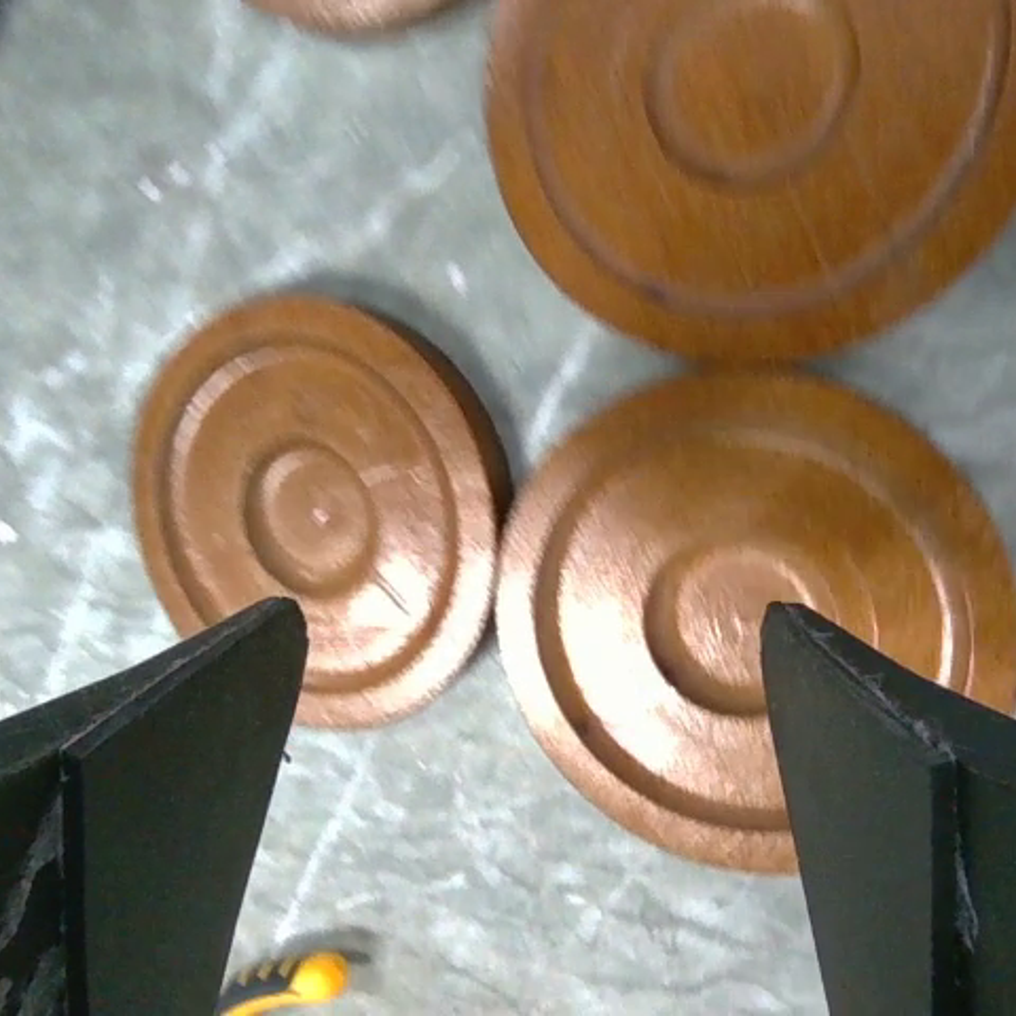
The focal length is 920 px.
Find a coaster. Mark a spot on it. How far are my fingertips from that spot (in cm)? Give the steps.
Where the fingertips would meet: pixel (531, 619), depth ~ 14.9 cm
Coaster: pixel (746, 492), depth ~ 18.8 cm
Ahead = object depth - fingertip depth = 18.8 - 14.9 = 3.9 cm
Right of the fingertips ~ 4.2 cm
Down from the fingertips ~ -2.1 cm
Total distance = sqrt(ahead**2 + right**2 + down**2) = sqrt(3.9**2 + 4.2**2 + (-2.1)**2) = 6.1 cm
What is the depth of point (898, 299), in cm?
16.8
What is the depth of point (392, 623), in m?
0.226
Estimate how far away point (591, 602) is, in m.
0.207
